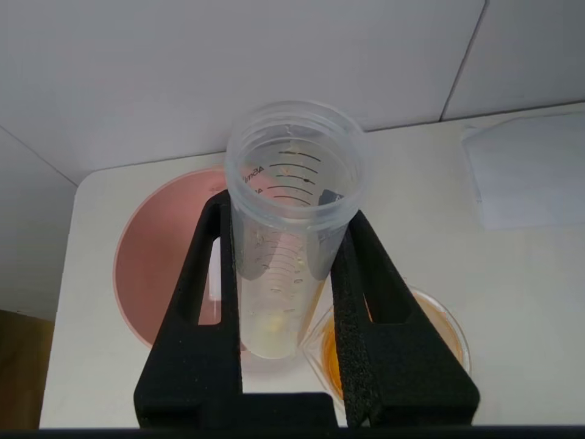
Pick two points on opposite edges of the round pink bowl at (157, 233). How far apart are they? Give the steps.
Physical size ≈ 12.4 cm
Edge pixels: (123, 317), (191, 172)
Apparent size = √((191 − 123)² + (317 − 172)²) = 160 px
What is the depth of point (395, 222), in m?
0.35
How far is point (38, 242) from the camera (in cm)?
58.0
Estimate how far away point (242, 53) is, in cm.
29.7
